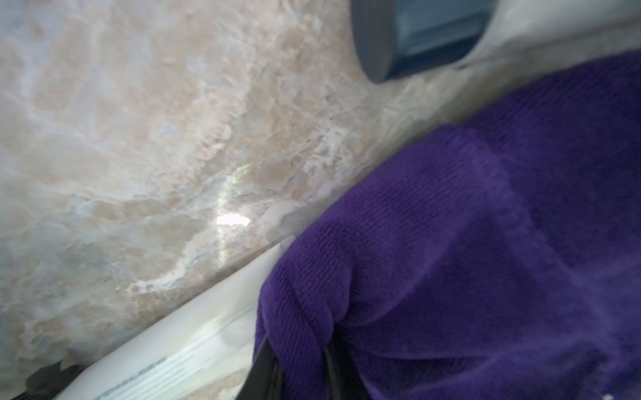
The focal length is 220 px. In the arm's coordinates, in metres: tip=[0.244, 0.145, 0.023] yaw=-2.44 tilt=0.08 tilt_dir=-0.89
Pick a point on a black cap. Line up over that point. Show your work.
Black cap: at (426, 39)
Going straight down, the gripper lands at: (311, 299)
Offset right in the image ≈ 0.023 m
Offset up in the image ≈ 0.095 m
Image right, in the arm's axes = (cos(yaw), sin(yaw)) = (cos(-2.44), sin(-2.44)) = (-0.764, -0.645)
Image up, in the arm's axes = (-sin(yaw), cos(yaw)) = (0.645, -0.764)
Move = offset right × image right + offset up × image up = 0.023 × (-0.764, -0.645) + 0.095 × (0.645, -0.764) = (0.044, -0.087) m
New position = tip + move = (0.244, 0.145) + (0.044, -0.087) = (0.288, 0.058) m
Distance to move = √(0.044² + (-0.087)²) = 0.097 m
Already lined up (within 0.02 m)? 0.097 ≥ 0.02, so no
